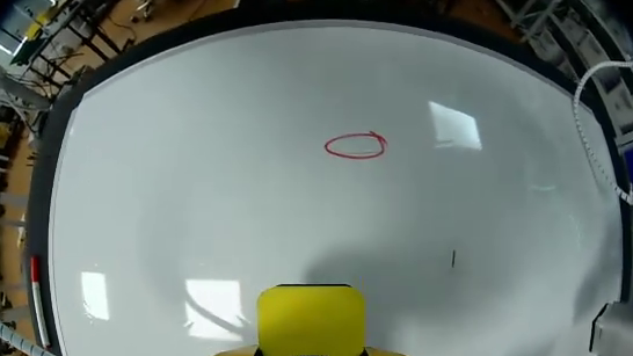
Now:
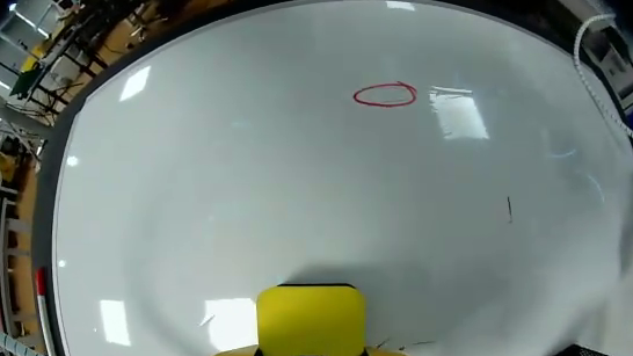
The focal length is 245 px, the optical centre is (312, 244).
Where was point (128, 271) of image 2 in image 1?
[122, 277]
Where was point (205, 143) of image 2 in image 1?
[190, 175]
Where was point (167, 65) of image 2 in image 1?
[161, 79]
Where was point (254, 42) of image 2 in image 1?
[243, 69]
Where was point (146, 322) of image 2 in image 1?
[137, 321]
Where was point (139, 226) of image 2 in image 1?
[132, 240]
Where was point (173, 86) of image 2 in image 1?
[165, 106]
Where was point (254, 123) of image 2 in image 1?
[233, 163]
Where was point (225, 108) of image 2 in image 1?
[209, 142]
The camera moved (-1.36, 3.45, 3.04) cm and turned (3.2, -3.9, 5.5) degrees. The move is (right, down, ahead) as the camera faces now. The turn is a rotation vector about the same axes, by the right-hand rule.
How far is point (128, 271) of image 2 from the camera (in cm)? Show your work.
In image 1: (122, 277)
Lens distortion: too large to triangulate
Estimated depth ≈ 14.8 cm
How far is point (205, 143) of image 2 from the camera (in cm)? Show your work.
In image 1: (190, 175)
Lens distortion: too large to triangulate
Estimated depth ≈ 14.8 cm
